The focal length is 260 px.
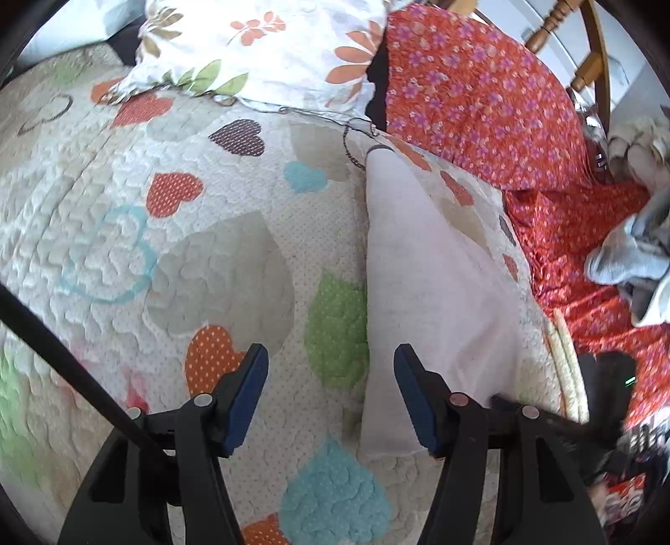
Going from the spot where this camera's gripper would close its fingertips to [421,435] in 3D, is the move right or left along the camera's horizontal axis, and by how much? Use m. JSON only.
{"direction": "right", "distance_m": 0.030}

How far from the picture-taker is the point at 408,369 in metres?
0.10

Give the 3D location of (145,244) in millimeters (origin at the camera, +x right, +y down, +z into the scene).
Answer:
(-148, -29, 164)

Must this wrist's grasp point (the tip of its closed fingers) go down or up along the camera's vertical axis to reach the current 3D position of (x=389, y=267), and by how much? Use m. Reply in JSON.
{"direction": "up", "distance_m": 0.045}

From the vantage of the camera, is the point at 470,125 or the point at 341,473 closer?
the point at 341,473

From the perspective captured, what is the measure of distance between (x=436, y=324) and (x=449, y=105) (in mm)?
488

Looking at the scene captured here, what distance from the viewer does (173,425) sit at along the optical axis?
6.2 cm

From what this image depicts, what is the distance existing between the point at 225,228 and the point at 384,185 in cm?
16.4

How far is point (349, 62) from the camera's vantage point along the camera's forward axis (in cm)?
28.1

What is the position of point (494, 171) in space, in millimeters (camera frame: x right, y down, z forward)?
(433, -291, 538)

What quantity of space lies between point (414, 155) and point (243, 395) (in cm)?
48.0

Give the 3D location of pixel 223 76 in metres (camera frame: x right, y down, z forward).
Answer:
(-0.152, -0.287, 0.253)

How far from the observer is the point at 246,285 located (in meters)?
0.18

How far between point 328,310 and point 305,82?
327 millimetres

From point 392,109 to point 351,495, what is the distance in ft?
1.95

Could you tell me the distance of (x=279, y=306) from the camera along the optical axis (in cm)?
18.7

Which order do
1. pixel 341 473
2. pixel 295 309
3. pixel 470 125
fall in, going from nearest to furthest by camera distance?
pixel 341 473 < pixel 295 309 < pixel 470 125

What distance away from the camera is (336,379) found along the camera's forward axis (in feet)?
0.57

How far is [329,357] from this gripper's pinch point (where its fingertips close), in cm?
5.5

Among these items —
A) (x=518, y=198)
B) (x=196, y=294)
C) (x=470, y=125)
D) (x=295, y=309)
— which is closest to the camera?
(x=196, y=294)

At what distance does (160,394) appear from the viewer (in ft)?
0.40

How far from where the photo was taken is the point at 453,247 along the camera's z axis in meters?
0.24

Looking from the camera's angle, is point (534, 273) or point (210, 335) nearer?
point (210, 335)

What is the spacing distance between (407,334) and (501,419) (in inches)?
4.20

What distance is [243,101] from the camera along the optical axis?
283 mm

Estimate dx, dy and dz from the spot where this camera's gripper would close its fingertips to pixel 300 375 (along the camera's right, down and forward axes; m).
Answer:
(-0.021, 0.030, 0.036)

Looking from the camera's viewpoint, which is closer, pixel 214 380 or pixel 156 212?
pixel 214 380
